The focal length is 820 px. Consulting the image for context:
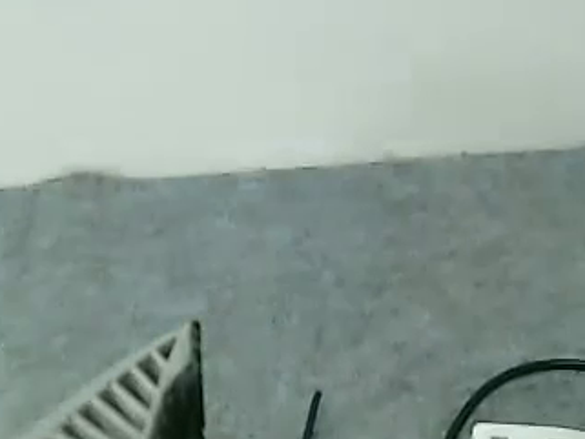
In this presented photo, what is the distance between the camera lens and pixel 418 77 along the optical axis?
1.548 feet

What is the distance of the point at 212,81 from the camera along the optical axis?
46.2cm

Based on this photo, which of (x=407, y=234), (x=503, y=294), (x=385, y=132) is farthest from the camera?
(x=385, y=132)

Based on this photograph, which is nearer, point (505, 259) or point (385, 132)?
point (505, 259)

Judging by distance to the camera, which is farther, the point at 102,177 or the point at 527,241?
the point at 102,177

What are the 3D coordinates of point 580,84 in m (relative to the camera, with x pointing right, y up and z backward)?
(0.170, 0.080, -0.485)

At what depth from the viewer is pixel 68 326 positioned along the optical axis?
0.400 m

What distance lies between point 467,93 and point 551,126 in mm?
60

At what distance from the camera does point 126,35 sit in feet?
1.449

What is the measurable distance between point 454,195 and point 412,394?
149mm

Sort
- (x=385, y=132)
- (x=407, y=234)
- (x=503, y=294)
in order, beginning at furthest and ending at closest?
(x=385, y=132), (x=407, y=234), (x=503, y=294)

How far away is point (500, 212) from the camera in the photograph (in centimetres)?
45.8

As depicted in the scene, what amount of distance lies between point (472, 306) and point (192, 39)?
205 mm

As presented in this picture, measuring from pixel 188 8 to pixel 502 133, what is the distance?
20.3 cm

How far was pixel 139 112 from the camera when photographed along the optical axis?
1.544ft

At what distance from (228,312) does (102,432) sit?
12.11 inches

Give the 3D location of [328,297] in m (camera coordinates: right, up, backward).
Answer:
(0.018, -0.039, -0.409)

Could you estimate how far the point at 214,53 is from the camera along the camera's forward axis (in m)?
0.453

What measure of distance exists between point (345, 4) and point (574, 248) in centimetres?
17.8

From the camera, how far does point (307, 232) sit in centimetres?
44.9

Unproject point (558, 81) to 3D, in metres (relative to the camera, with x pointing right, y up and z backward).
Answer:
(0.156, 0.081, -0.482)

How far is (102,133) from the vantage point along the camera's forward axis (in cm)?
47.7
